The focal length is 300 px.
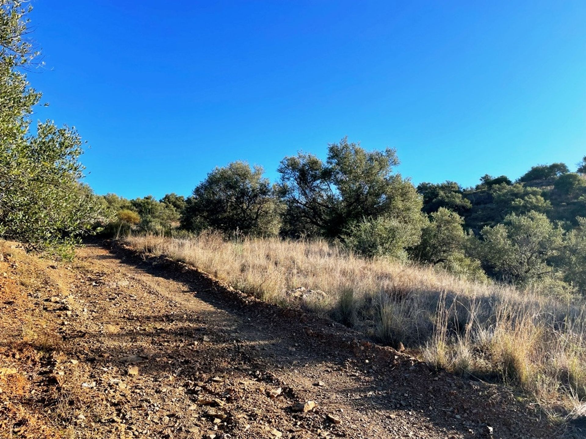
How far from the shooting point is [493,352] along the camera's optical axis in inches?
160

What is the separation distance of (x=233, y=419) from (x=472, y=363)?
306 cm

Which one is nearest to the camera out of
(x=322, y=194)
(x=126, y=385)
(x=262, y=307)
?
(x=126, y=385)

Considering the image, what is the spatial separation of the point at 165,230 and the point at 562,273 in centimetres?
2486

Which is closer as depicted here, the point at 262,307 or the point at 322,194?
the point at 262,307

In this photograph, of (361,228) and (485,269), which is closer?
(361,228)

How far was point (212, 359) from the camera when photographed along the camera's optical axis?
3.87 metres

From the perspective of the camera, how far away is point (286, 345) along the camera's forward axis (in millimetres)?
4535

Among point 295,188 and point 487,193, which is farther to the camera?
point 487,193

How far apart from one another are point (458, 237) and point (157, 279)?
22.7m

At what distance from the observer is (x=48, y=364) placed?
3.29 metres

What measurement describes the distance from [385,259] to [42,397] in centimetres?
1044

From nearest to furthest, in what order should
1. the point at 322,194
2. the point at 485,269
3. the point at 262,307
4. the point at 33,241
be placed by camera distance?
the point at 33,241 → the point at 262,307 → the point at 322,194 → the point at 485,269

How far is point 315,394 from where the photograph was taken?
3.29m

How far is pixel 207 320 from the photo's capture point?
17.5 feet

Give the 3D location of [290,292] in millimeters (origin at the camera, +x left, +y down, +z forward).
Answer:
(51, 1629, 6695)

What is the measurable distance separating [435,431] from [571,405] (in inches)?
61.2

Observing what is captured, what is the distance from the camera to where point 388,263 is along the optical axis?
411 inches

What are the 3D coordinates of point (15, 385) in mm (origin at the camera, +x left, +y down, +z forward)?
(2591, 1551, 2793)

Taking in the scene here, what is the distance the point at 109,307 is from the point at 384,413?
199 inches

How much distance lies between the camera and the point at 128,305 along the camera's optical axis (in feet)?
19.0

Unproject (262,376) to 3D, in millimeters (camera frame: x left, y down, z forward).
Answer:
(370, 1883, 3574)

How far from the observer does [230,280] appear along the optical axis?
775 centimetres
